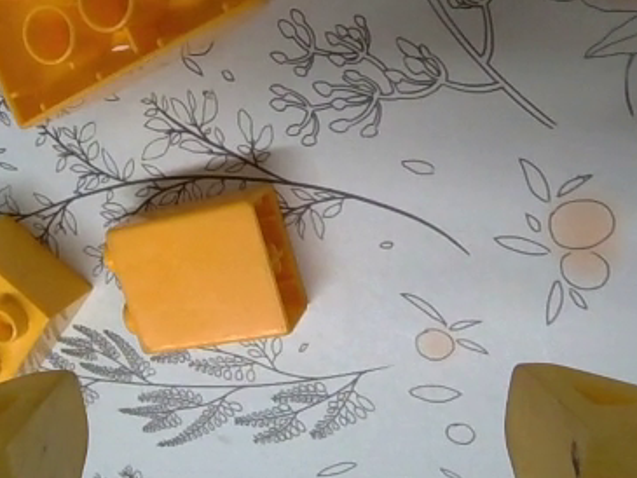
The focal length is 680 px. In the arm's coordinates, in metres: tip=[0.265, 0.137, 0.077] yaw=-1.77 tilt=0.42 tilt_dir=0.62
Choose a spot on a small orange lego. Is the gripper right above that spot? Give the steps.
Small orange lego: pixel (0, 297)
Spot straight below the gripper: (383, 251)
Gap right in the image: about -0.089 m
Gap up in the image: about -0.013 m
Image right, in the arm's axes = (cos(yaw), sin(yaw)) = (cos(-1.77), sin(-1.77)) = (-0.198, -0.980)
Image up, in the arm's axes = (-sin(yaw), cos(yaw)) = (0.980, -0.198)
Move = gap right * image right + gap up * image up = -0.089 * (-0.198, -0.980) + (-0.013) * (0.980, -0.198) = (0.005, 0.090) m
Target = tip + move = (0.265, 0.137) + (0.005, 0.090) = (0.270, 0.227) m
Length of the move = sqrt(0.005^2 + 0.090^2) = 0.090 m
Lined up (within 0.02 m)? 0.090 >= 0.02, so no
